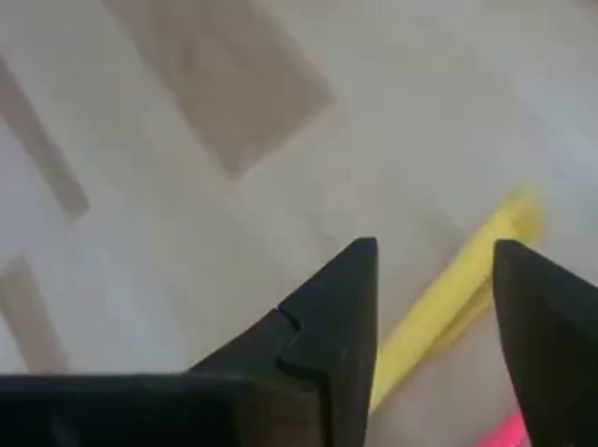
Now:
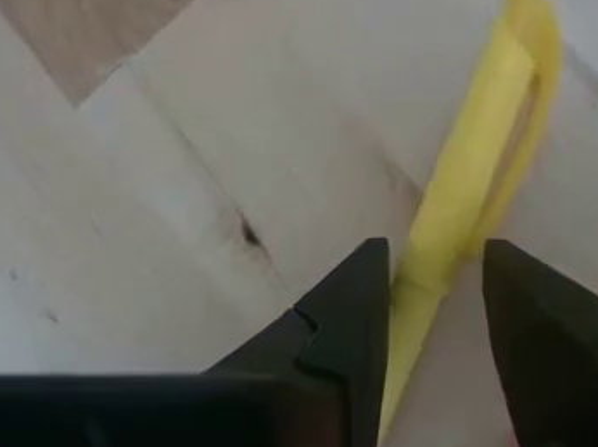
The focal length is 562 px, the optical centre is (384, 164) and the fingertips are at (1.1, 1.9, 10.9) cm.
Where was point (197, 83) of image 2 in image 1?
[315, 172]
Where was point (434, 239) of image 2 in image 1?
[457, 281]
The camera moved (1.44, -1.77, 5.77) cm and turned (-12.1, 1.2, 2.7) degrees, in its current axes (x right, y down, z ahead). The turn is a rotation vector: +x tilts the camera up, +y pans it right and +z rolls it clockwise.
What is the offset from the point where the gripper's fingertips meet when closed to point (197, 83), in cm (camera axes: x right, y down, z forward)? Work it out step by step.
In image 1: (315, 172)
Lens distortion: small
With the camera's turn undone = (315, 172) rotated by (12.1, -1.2, -2.7) degrees = (299, 55)
Shift in x = 299 - 197 = 102 px
Pixels from centre = 299 - 384 = -85 px
Depth = (focal length * move right - pixels from centre * move ahead) / shift = (562 * 1.44 - (-85) * 5.77) / 102 = (809.28 - (-490.45)) / 102 = 1299.73 / 102 = 12.7 cm
Right of the camera = (x - centre x) * depth / focal length = (197 - 384) * 12.7 / 562 = -4.2 cm
Down from the camera = (y - centre y) * depth / focal length = (83 - 164) * 12.7 / 562 = -1.8 cm
Offset = (right, down, depth) - fingertips = (-4.2, -1.8, 12.7) - (1.1, 1.9, 10.9) = (-5.3, -3.7, 1.8) cm
Between the fingers? no
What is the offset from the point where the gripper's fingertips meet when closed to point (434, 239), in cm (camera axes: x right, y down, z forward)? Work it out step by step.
In image 1: (457, 281)
Lens distortion: small
With the camera's turn undone = (457, 281) rotated by (12.1, -1.2, -2.7) degrees = (446, 157)
Shift in y = 157 - 239 = -82 px
Pixels from centre = 157 - 164 = -7 px
Depth = (focal length * move down - pixels from centre * move ahead) / shift = (562 * (-1.77) - (-7) * 5.77) / (-82) = (-994.74 - (-40.39)) / (-82) = -954.35 / (-82) = 11.6 cm
Right of the camera = (x - centre x) * depth / focal length = (434 - 384) * 11.6 / 562 = 1.0 cm
Down from the camera = (y - centre y) * depth / focal length = (239 - 164) * 11.6 / 562 = 1.5 cm
Offset = (right, down, depth) - fingertips = (1.0, 1.5, 11.6) - (1.1, 1.9, 10.9) = (-0.1, -0.4, 0.7) cm
Between the fingers? maybe
